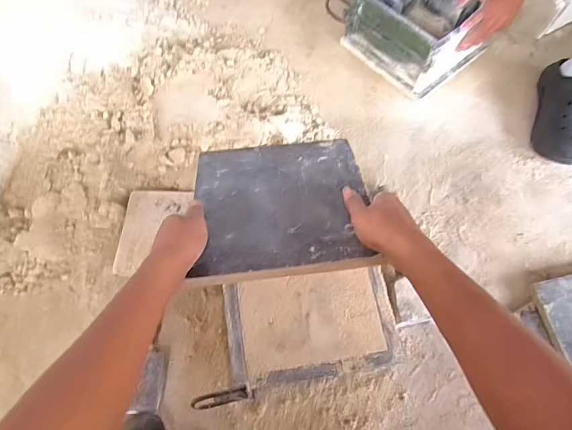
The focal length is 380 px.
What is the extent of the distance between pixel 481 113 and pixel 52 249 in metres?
0.892

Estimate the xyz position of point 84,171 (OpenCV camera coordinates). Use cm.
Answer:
(-37.6, -8.1, 71.8)

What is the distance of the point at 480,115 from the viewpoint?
32.20 inches

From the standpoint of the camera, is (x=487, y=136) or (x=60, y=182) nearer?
(x=60, y=182)

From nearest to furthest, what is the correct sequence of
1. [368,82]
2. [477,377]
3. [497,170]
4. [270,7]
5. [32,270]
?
[477,377], [32,270], [497,170], [368,82], [270,7]

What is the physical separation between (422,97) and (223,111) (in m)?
0.424

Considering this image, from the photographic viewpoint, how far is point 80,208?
71.4 cm

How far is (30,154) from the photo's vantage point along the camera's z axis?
2.441 feet

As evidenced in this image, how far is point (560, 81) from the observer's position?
782 mm

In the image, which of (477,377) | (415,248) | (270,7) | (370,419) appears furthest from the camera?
(270,7)

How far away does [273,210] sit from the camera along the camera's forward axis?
0.497m

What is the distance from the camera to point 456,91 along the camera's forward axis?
83.4 centimetres

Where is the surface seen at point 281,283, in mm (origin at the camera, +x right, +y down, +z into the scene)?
(-7, 102, 578)

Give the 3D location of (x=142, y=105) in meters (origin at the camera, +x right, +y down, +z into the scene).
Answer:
(-0.297, -0.226, 0.797)

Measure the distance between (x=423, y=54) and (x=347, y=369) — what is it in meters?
0.602

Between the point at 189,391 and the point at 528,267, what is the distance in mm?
632

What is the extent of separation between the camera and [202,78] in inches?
32.20

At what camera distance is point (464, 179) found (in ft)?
2.541

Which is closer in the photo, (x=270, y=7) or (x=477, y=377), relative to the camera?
(x=477, y=377)

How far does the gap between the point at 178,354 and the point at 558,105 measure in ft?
2.824

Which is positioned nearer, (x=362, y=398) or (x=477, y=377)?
(x=477, y=377)

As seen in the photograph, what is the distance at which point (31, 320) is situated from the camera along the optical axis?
664 mm

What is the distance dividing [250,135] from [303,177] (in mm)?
236
